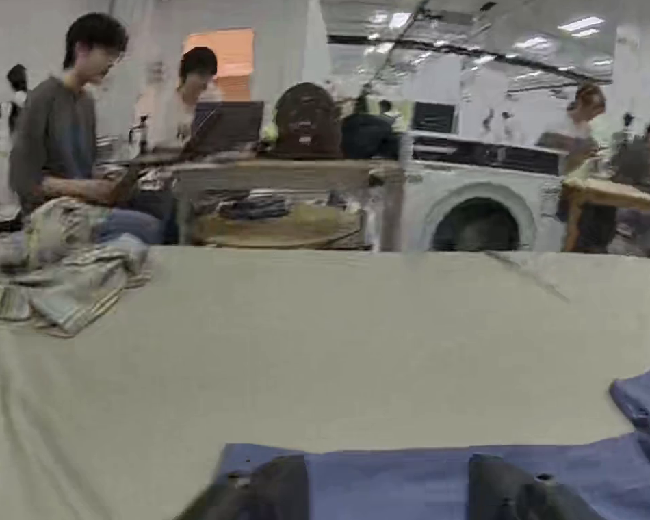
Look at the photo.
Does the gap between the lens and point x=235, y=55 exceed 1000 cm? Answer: no
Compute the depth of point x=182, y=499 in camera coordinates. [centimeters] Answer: 27.5 cm
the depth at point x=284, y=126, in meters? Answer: 1.260 m
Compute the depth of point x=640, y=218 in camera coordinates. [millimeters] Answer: 1895 mm
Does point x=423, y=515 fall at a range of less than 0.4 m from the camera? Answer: yes
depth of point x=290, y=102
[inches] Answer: 49.7 in
